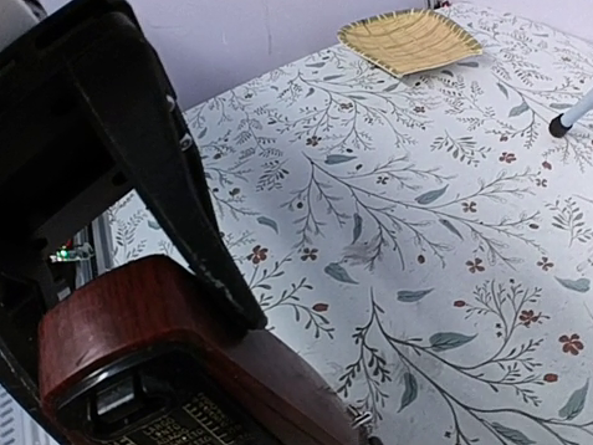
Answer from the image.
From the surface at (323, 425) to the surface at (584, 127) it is 42 cm.
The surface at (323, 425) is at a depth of 11 cm.
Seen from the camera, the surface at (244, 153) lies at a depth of 48 cm.
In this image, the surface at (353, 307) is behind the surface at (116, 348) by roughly 23 cm.
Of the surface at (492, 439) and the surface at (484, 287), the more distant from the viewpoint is the surface at (484, 287).
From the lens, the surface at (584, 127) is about 37 cm away.
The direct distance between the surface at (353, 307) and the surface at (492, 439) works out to 13 cm.
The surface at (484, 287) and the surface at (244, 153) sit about 31 cm from each other.
